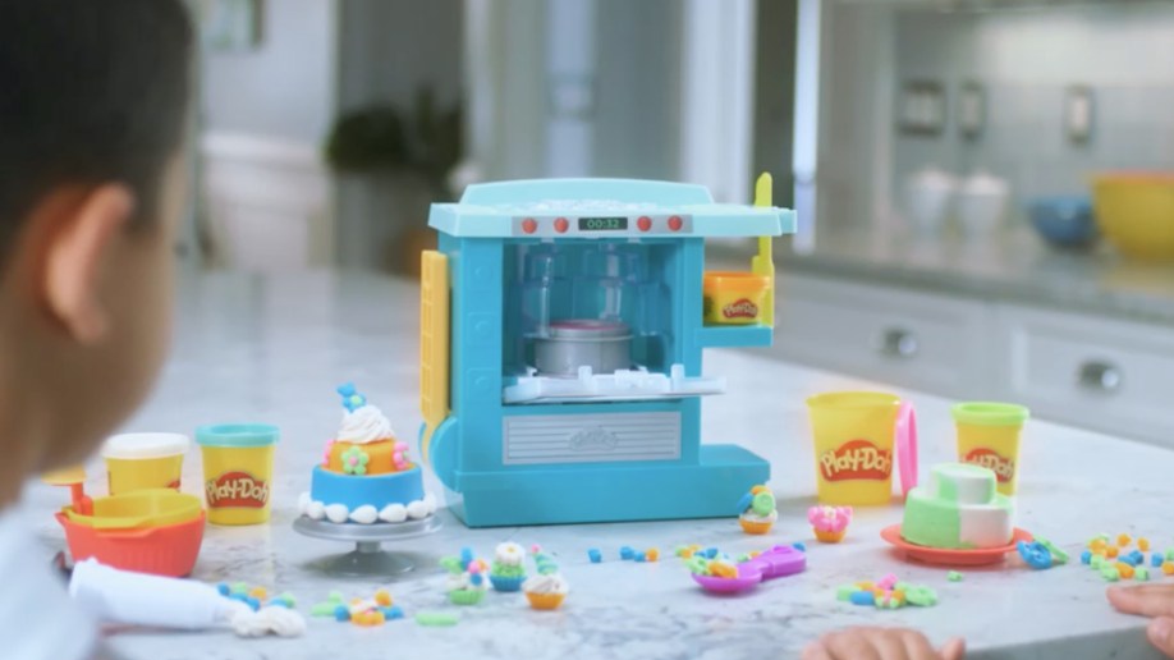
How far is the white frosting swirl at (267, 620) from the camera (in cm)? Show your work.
Edge pixels: (229, 621), (306, 622)
Physical size ≈ 4.7 cm
Apparent size = √((306 − 229)² + (622 − 621)²) = 77 px
Focal length ≈ 2820 px
Depth = focal length × physical size ÷ apparent size = 2820 × 4.7 ÷ 77 = 172.1 cm
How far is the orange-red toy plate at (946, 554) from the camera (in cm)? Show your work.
Edge pixels: (880, 533), (1031, 539)
Physical size ≈ 10.2 cm
Apparent size = √((1031 − 880)² + (539 − 533)²) = 151 px
Depth = focal length × physical size ÷ apparent size = 2820 × 10.2 ÷ 151 = 190.5 cm
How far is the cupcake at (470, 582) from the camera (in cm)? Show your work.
Edge pixels: (473, 559), (472, 605)
Physical size ≈ 2.9 cm
Apparent size = √((473 − 472)² + (605 − 559)²) = 46 px
Depth = focal length × physical size ÷ apparent size = 2820 × 2.9 ÷ 46 = 177.8 cm
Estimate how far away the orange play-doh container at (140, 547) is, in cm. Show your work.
Edge pixels: (65, 545), (202, 543)
Physical size ≈ 8.8 cm
Apparent size = √((202 − 65)² + (545 − 543)²) = 137 px
Depth = focal length × physical size ÷ apparent size = 2820 × 8.8 ÷ 137 = 181.1 cm
